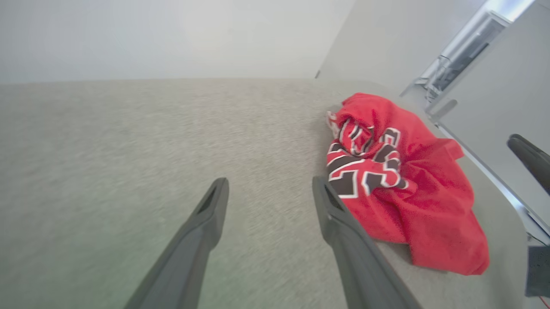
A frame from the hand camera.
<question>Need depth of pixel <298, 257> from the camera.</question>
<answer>about 17.5 cm</answer>
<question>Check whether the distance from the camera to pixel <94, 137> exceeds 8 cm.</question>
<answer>yes</answer>
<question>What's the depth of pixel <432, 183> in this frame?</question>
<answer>about 21.6 cm</answer>
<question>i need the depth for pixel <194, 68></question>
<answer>about 38.8 cm</answer>
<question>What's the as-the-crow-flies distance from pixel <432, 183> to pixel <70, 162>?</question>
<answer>about 33.8 cm</answer>
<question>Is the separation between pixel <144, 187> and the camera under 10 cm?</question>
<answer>no</answer>
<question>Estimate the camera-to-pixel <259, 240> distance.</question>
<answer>about 17.2 cm</answer>
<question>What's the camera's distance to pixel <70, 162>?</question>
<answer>about 16.8 cm</answer>
